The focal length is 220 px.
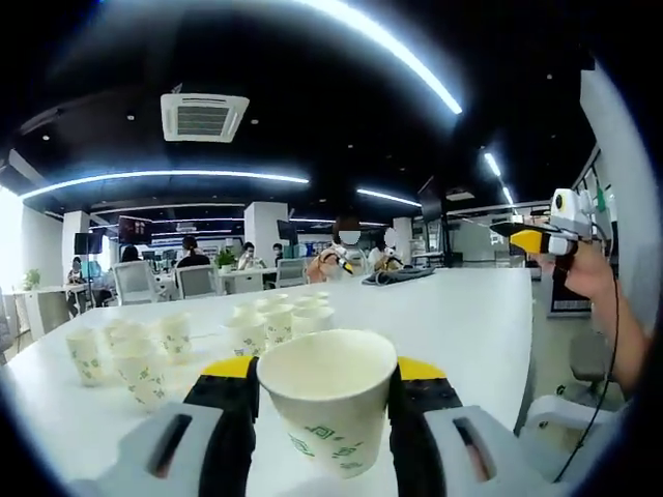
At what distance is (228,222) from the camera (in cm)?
571.7

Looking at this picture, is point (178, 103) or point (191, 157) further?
point (191, 157)

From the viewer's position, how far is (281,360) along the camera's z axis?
93 mm

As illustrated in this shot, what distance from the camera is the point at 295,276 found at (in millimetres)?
3136

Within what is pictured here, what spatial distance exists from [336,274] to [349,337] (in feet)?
4.758

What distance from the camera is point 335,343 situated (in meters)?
0.109

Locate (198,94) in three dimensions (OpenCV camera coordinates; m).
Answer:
(-1.222, -1.554, 1.322)

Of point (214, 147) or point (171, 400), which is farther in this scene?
point (214, 147)

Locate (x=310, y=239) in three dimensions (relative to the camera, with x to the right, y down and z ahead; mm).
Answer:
(-504, -563, 5906)

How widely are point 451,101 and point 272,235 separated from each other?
5.269 meters

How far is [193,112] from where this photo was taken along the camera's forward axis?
154.8 cm

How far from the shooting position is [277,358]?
9.4cm

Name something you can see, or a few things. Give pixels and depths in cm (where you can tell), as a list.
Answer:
- white paper cup [328, 406]: 6.6 cm
- white table [456, 322]: 43.3 cm
- hanging cable [613, 357]

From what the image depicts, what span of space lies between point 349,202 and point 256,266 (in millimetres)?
3138

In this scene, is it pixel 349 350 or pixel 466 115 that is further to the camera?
pixel 466 115

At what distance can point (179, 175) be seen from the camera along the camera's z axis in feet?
10.887

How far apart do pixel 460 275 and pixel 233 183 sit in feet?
15.229

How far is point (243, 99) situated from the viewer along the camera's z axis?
63.22 inches
